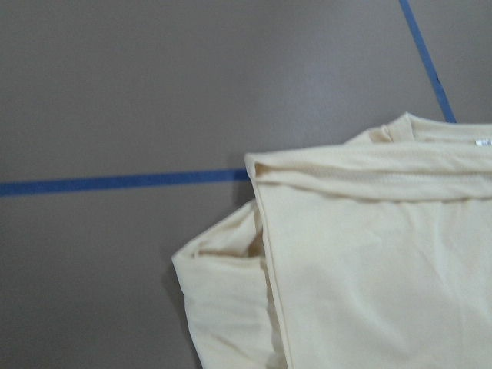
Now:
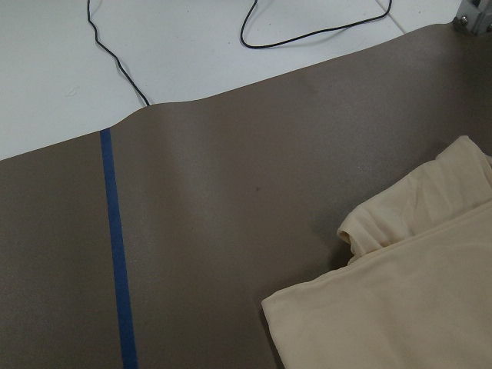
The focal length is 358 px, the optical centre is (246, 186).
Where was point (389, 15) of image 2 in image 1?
out of view
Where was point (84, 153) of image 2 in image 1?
out of view
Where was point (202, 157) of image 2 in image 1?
out of view
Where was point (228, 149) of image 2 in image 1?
out of view
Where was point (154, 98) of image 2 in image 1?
out of view
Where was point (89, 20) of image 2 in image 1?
out of view
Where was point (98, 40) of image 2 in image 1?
out of view
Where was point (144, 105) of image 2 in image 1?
out of view
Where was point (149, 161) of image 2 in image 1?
out of view
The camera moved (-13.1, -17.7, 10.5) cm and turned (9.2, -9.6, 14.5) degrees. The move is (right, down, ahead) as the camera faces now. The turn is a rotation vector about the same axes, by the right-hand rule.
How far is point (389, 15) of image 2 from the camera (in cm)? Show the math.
Same point in image 1: out of view, so can't triangulate
Depth by eye ≈ 53.7 cm
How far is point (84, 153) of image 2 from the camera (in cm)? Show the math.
Same point in image 1: out of view, so can't triangulate
Depth by eye ≈ 33.4 cm
